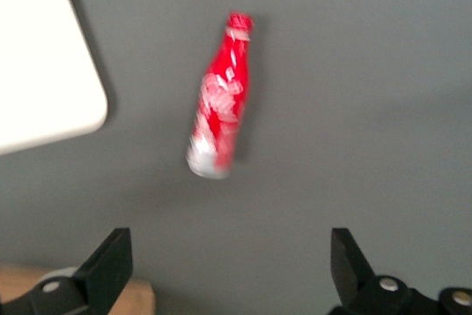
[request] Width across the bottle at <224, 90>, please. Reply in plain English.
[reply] The bottle at <224, 90> is roughly 5.3 cm across.
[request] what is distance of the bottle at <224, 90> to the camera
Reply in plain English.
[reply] Looking through the camera, the bottle at <224, 90> is about 37.7 cm away.
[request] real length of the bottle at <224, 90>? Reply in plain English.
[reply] At full length, the bottle at <224, 90> measures close to 20.2 cm.
